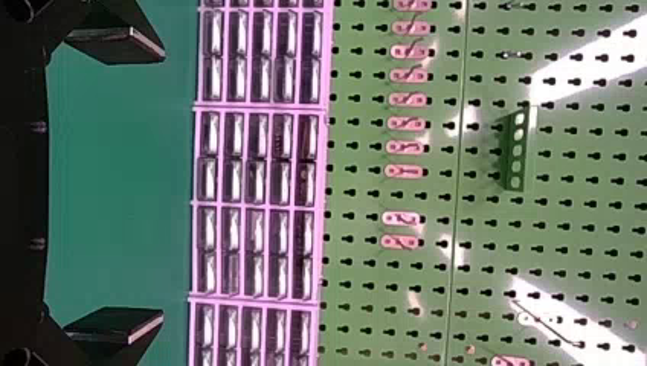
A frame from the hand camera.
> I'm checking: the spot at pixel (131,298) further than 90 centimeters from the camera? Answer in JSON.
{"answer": false}
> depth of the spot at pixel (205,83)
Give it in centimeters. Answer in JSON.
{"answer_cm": 56.8}
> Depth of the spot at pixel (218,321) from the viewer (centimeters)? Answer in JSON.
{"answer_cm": 57.0}
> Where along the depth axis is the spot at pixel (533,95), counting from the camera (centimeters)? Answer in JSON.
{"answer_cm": 67.4}
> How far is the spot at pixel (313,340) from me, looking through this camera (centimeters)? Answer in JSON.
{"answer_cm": 58.2}
